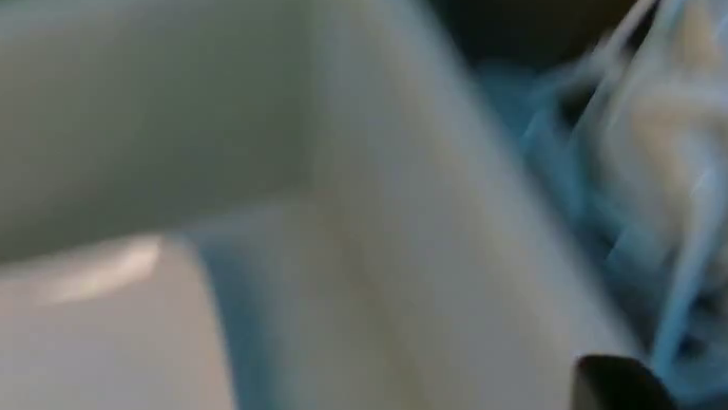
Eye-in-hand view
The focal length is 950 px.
1. So which is further, the spot at pixel (499,367) or the spot at pixel (722,336)?
The spot at pixel (722,336).
2. Please compare the spot at pixel (453,0) and the spot at pixel (199,3) and say which is nearer to the camera.
The spot at pixel (199,3).
3. At what distance from the camera does the spot at pixel (667,271) appear? A rough figure will do. Write numbers in words.
Fifty-two centimetres.
4. Tell me the distance from the camera to the spot at pixel (644,263). A rough figure will do. Write numbers in words.
Fifty-two centimetres.
